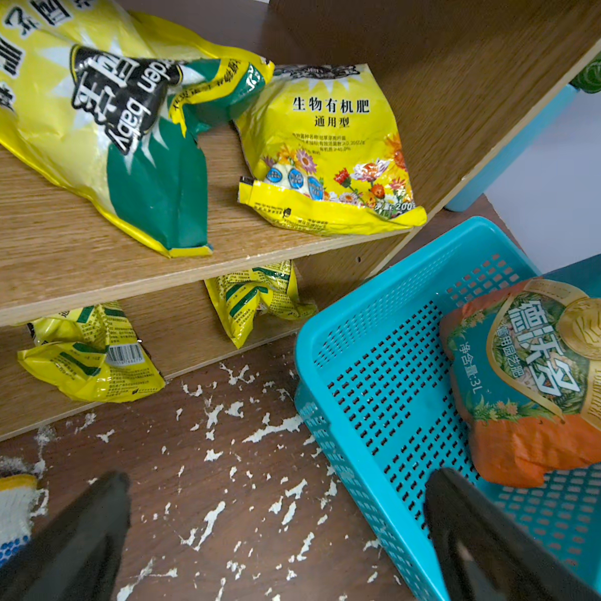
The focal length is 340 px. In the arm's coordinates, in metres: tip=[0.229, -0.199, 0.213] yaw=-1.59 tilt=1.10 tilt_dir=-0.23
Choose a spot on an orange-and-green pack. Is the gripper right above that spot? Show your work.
Orange-and-green pack: at (538, 374)
Where the gripper would land: (172, 518)
Error right in the picture ≈ 0.295 m
Error up in the picture ≈ 0.102 m
Picture right, in the arm's axes = (cos(yaw), sin(yaw)) = (cos(-1.59), sin(-1.59)) = (-0.019, -1.000)
Picture up, in the arm's axes = (-sin(yaw), cos(yaw)) = (1.000, -0.019)
Move = error right * picture right + error up * picture up = 0.295 * (-0.019, -1.000) + 0.102 * (1.000, -0.019) = (0.096, -0.297) m
New position = tip + move = (0.229, -0.199) + (0.096, -0.297) = (0.325, -0.496) m
Distance to move = sqrt(0.096^2 + (-0.297)^2) = 0.312 m
Lined up (within 0.02 m)? 0.312 >= 0.02, so no
